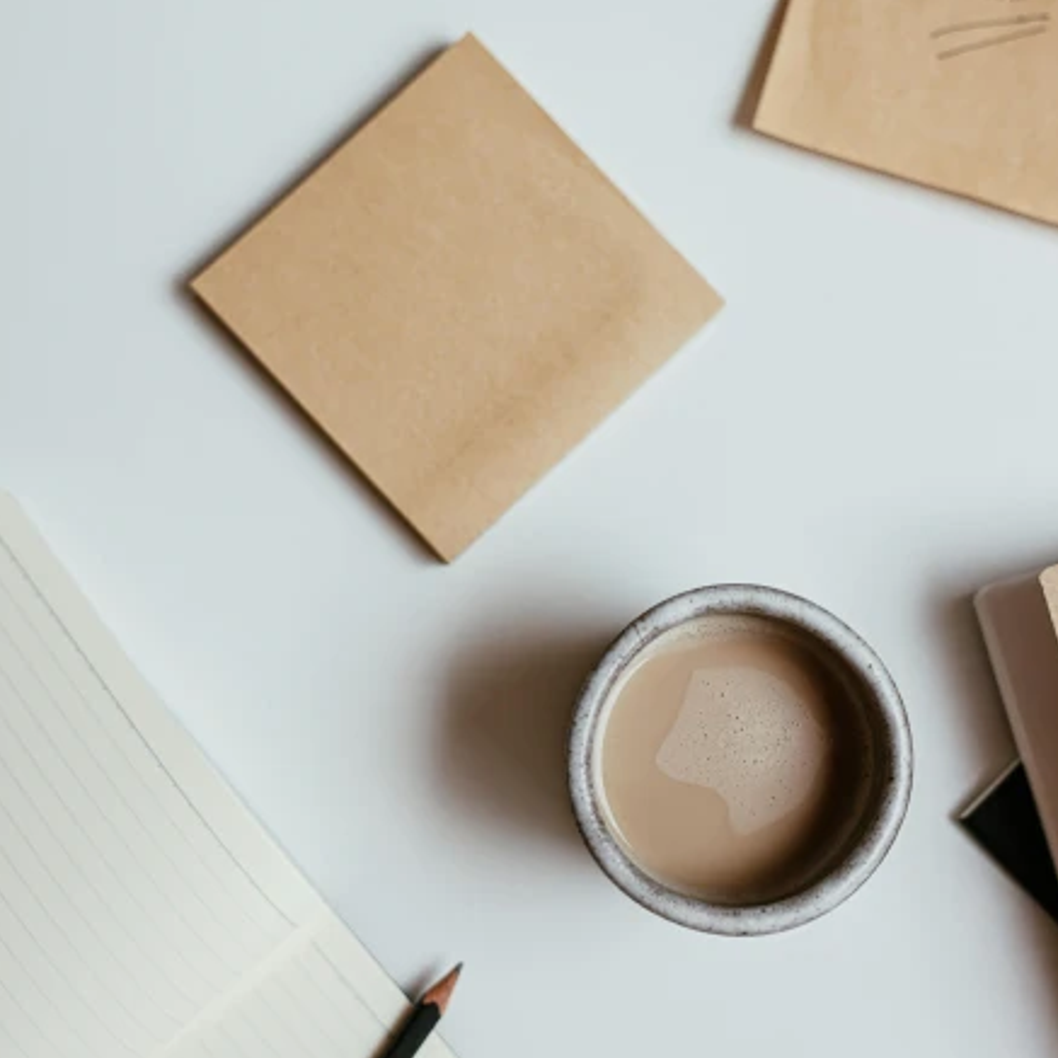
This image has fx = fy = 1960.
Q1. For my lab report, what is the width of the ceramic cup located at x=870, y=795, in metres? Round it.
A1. 0.07m

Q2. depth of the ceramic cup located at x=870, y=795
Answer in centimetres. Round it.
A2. 40cm

